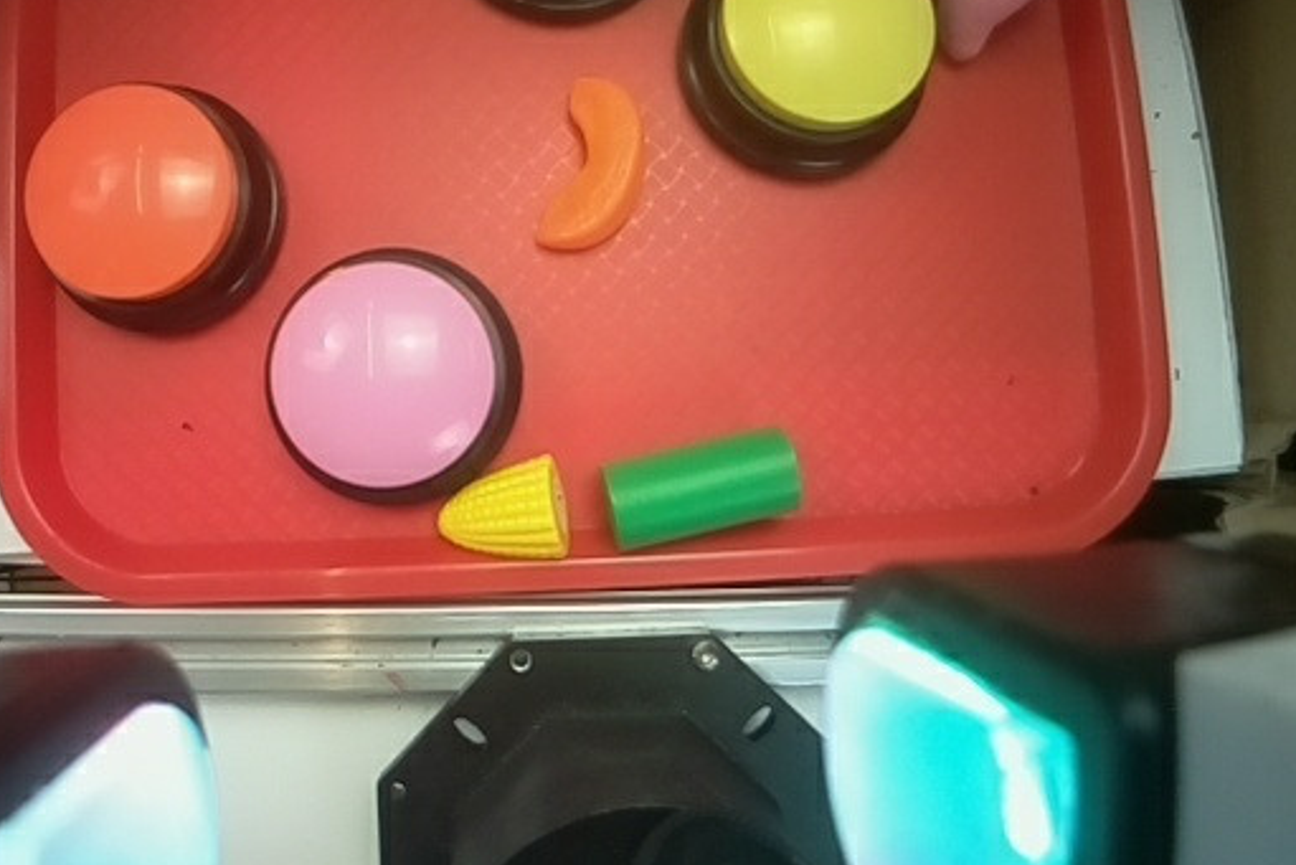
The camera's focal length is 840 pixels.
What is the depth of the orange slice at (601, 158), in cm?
30.2
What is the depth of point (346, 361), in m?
0.263
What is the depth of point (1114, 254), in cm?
29.3
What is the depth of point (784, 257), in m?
0.296
